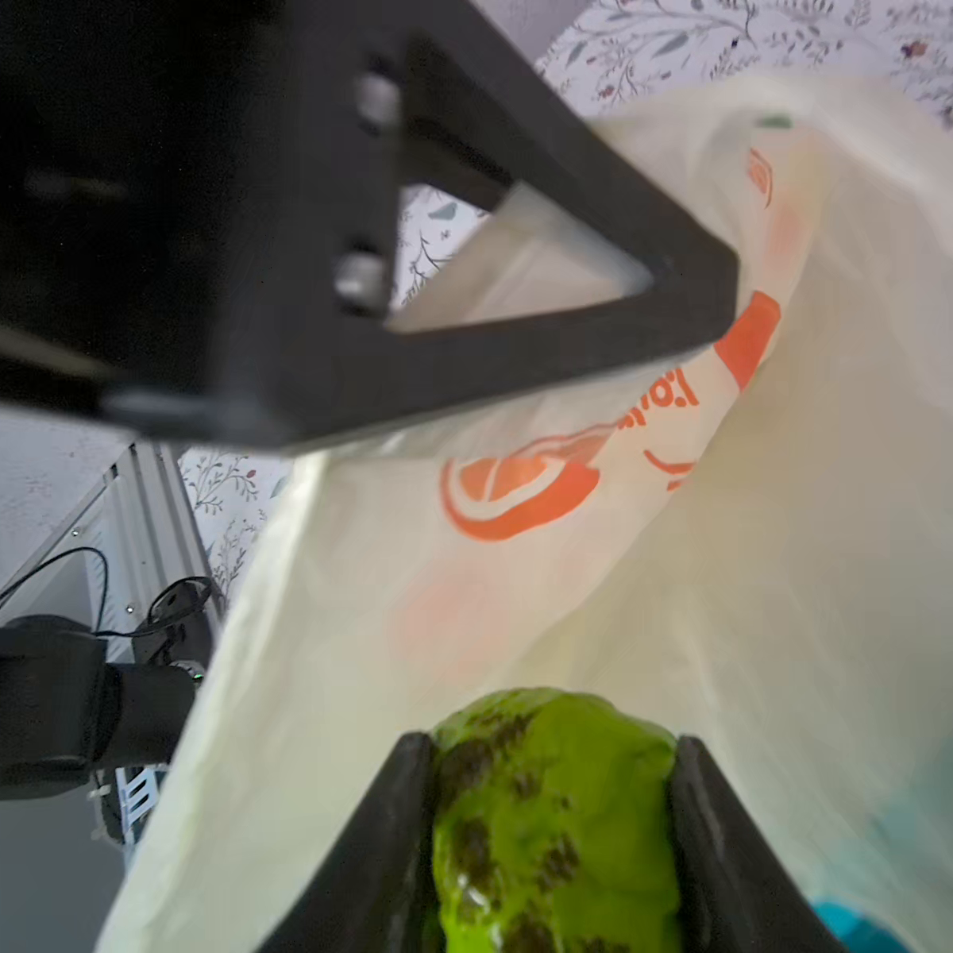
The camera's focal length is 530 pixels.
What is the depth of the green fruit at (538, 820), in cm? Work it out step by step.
Actual span ≈ 3.2 cm
Edge pixels: (435, 820), (669, 820)
Span in pixels = 669 - 435 = 234 px
Depth = focal length * actual span / span in pixels = 530 * 3.2 / 234 = 7.2 cm
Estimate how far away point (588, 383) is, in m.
0.097
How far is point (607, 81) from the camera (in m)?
0.460
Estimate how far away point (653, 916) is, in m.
0.067
